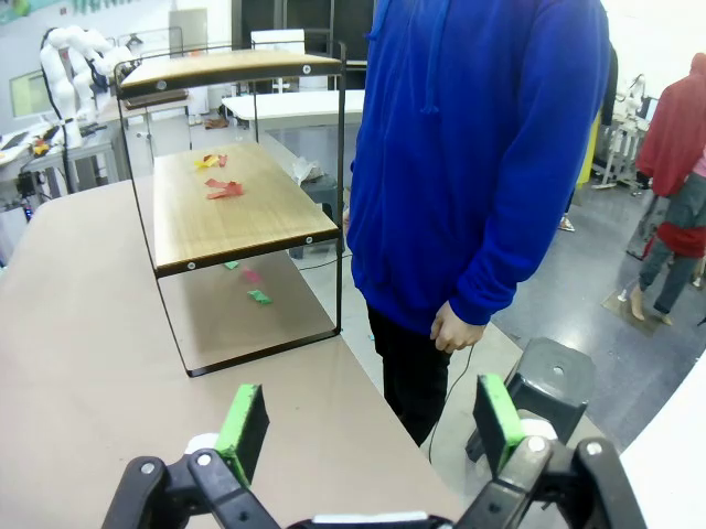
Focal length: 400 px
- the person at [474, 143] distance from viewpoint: 18 in.
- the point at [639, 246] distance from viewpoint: 94 in.
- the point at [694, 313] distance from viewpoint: 73 in.
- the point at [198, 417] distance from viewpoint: 16 in.
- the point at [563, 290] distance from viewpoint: 81 in.
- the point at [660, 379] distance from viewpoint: 57 in.
